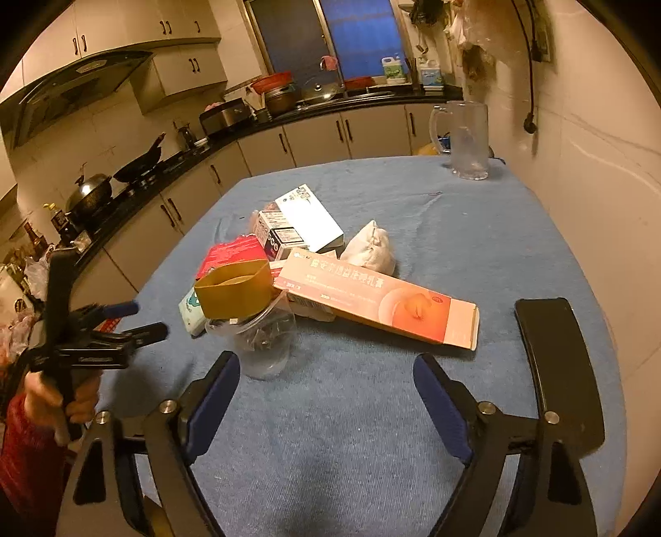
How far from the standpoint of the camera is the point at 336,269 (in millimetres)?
230

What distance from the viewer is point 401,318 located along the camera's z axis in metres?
0.20

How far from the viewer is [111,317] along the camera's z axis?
23.6cm

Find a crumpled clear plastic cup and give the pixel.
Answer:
(264, 343)

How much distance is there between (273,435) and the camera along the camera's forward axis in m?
0.18

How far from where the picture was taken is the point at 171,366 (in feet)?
0.83

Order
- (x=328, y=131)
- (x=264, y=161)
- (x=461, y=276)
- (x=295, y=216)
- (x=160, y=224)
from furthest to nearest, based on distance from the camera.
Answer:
1. (x=264, y=161)
2. (x=328, y=131)
3. (x=160, y=224)
4. (x=295, y=216)
5. (x=461, y=276)

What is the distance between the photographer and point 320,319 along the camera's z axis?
246 mm

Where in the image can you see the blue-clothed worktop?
(475, 215)

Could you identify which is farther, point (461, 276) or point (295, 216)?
point (295, 216)

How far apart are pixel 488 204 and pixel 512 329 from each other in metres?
0.24

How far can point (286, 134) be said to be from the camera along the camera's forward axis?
4.422 feet

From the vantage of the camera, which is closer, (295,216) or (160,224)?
(295,216)

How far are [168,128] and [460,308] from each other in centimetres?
211.6

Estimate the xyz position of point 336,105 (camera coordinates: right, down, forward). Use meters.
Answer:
(0.060, -1.004, 1.166)

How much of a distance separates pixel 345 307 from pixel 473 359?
12.3 cm

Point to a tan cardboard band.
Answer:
(233, 291)

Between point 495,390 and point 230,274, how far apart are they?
271mm

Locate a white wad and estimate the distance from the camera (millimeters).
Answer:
(369, 248), 253 millimeters

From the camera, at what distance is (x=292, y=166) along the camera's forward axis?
59.71 inches

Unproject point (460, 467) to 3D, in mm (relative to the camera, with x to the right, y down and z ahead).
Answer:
(97, 132, 129)

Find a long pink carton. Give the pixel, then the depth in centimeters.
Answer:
(378, 306), 21.1 centimeters
